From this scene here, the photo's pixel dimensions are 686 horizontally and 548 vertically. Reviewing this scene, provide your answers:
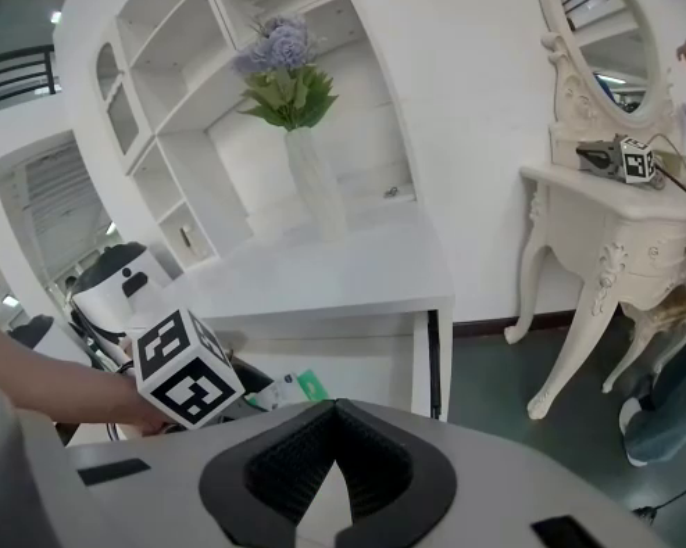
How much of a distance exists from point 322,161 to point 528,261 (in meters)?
0.766

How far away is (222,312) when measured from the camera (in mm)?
304

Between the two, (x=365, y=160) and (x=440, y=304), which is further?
(x=365, y=160)

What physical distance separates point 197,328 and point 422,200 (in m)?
0.490

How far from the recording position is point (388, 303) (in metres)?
0.198

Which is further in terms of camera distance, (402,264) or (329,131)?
(329,131)

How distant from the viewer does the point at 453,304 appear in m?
0.179

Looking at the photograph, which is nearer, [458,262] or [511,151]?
[511,151]

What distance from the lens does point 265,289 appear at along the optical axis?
32.4 centimetres

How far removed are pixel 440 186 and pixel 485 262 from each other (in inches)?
13.68

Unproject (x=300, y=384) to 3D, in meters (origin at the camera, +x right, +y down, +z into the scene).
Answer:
(-0.064, 0.165, 0.283)

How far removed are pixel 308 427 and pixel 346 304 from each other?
14.4 cm

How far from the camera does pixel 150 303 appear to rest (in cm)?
61.6

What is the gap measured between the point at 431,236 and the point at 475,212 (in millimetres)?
521

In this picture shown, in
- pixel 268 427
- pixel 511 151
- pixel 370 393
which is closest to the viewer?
pixel 268 427

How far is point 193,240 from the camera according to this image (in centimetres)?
75.8

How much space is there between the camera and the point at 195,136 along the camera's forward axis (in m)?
0.646

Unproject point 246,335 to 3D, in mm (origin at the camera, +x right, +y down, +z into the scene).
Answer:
(-215, 133, 428)

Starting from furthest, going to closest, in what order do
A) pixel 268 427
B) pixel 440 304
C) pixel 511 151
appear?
pixel 511 151 → pixel 440 304 → pixel 268 427

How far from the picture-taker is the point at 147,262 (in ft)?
3.142

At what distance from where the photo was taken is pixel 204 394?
0.140 m

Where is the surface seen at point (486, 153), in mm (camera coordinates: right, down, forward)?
(451, -393, 552)

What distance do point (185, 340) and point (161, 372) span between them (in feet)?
0.102
